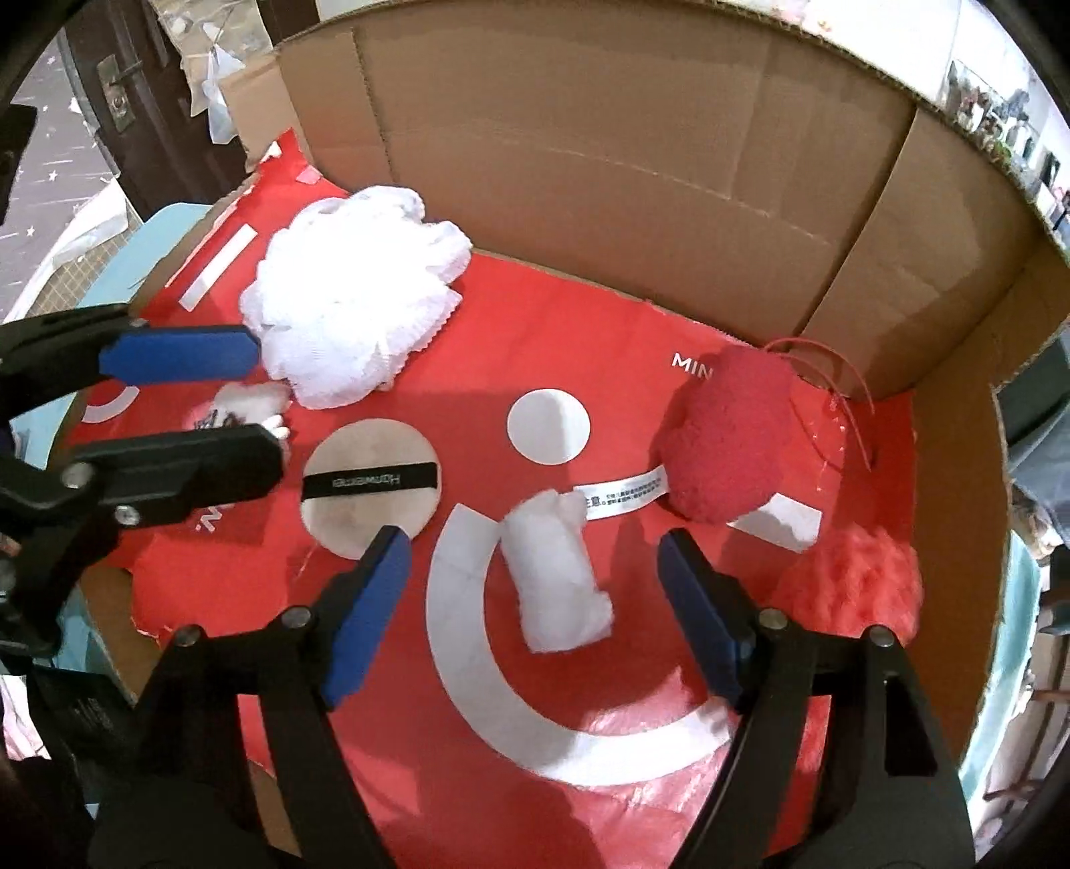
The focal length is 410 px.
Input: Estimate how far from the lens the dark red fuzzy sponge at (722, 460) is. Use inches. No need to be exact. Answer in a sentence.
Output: Along the camera's viewing axis, the dark red fuzzy sponge at (722, 460) is 5 in out.
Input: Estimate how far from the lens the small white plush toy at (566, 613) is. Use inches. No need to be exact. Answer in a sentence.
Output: Along the camera's viewing axis, the small white plush toy at (566, 613) is 4 in out.
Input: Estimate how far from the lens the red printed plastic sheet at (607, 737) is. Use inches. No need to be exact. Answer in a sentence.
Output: Along the camera's viewing axis, the red printed plastic sheet at (607, 737) is 4 in out.
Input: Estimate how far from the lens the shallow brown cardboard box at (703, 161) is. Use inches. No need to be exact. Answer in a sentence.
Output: Along the camera's viewing axis, the shallow brown cardboard box at (703, 161) is 4 in out.
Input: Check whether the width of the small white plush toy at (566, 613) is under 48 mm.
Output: Yes.
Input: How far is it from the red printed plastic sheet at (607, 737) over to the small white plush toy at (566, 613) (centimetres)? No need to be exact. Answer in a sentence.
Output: The actual distance between the red printed plastic sheet at (607, 737) and the small white plush toy at (566, 613) is close to 5 cm.
